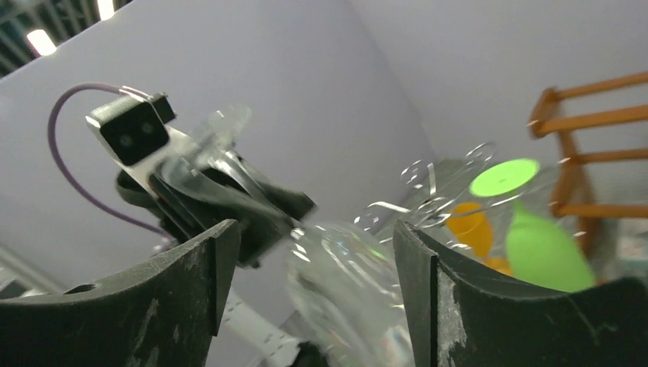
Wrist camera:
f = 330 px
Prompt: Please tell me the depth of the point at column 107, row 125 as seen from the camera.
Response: The depth is 22.7 centimetres.

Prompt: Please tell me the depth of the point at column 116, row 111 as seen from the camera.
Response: The depth is 23.3 centimetres.

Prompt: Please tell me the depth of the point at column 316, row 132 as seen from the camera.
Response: The depth is 95.2 centimetres.

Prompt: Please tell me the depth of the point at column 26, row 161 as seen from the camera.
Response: The depth is 66.8 centimetres.

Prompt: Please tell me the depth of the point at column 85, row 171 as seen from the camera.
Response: The depth is 71.2 centimetres.

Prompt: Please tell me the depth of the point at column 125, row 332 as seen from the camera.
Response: The depth is 6.4 centimetres.

